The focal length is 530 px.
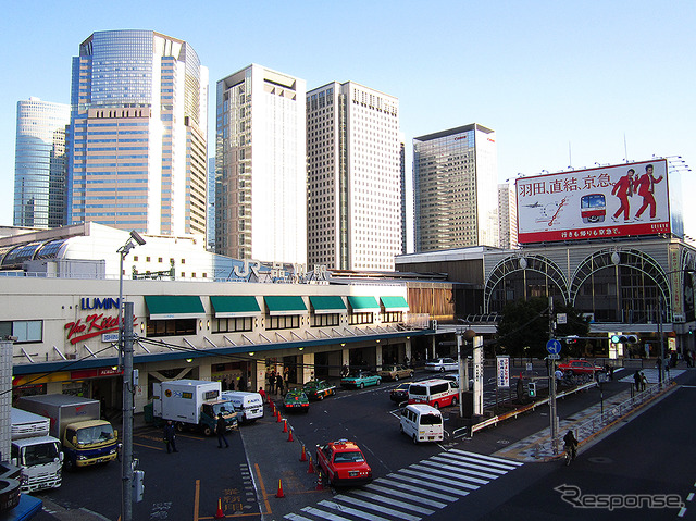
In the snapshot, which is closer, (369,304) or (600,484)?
(600,484)

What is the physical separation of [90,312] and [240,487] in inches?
768

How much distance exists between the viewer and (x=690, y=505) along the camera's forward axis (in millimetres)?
18469

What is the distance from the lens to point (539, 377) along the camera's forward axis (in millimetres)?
51875

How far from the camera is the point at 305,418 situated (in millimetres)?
34844

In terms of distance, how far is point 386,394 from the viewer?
43781 mm

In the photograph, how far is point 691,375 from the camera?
52.5 meters

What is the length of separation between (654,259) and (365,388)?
152ft

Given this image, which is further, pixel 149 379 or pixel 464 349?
pixel 149 379

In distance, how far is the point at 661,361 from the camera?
46531mm

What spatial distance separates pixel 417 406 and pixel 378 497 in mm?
10096

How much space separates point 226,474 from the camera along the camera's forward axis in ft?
74.7

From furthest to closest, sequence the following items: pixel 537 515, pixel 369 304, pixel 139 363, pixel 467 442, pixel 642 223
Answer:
pixel 642 223 → pixel 369 304 → pixel 139 363 → pixel 467 442 → pixel 537 515

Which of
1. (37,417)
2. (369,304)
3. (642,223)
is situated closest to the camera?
(37,417)

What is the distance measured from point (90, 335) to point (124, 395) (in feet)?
69.0

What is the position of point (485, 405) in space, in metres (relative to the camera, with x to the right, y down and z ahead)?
(9.87, 10.38, 37.97)

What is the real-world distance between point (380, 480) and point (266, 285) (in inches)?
1101

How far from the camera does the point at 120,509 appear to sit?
1894cm

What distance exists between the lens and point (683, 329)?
2702 inches

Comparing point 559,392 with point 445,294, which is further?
point 445,294

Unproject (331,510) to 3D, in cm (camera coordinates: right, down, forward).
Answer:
(-59, 876, 1853)

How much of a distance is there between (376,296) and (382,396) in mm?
20240

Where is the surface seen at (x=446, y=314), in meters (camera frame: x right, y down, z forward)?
(14.71, 8.13, 79.12)
